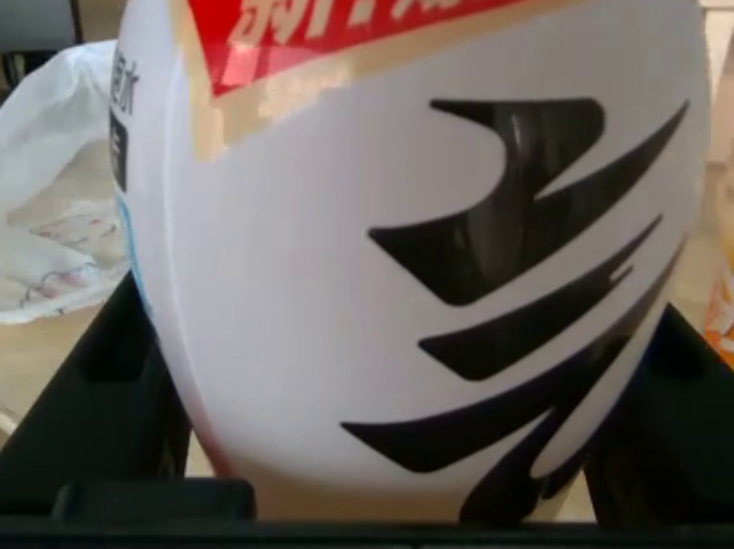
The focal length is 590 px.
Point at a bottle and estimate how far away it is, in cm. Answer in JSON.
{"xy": [425, 210], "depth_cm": 5.7}
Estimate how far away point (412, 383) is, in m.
0.064
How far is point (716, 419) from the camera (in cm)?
7.3
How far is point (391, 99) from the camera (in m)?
0.053
